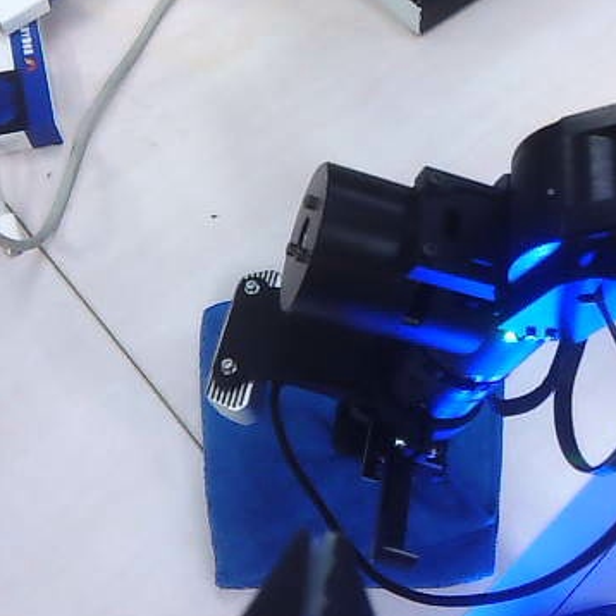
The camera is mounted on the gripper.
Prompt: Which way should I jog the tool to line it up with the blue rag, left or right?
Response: Left, judging by the image.

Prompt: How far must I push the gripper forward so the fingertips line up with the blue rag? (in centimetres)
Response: Something like 24.4 cm.

